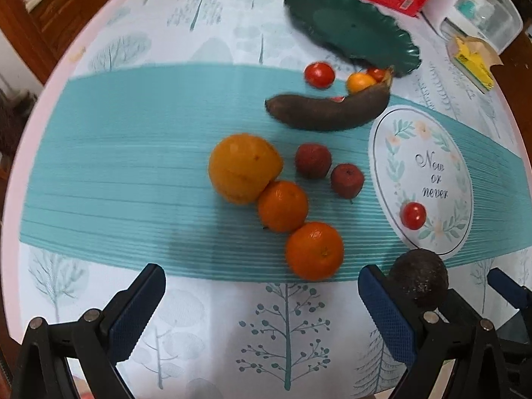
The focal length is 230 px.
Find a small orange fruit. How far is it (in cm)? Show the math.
Location: (316, 247)
Edge pixels: (285, 251), (344, 251)
Span in pixels = 344 - 285 = 59 px
Real span ≈ 4.4 cm
Depth = focal length · real span / span in pixels = 230 · 4.4 / 59 = 17.2 cm
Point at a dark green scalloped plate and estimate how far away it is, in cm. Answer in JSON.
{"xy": [347, 23], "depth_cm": 27.9}
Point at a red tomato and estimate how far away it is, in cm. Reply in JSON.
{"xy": [320, 75], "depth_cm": 21.6}
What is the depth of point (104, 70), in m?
0.218
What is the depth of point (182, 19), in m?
0.252
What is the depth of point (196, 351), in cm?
16.0
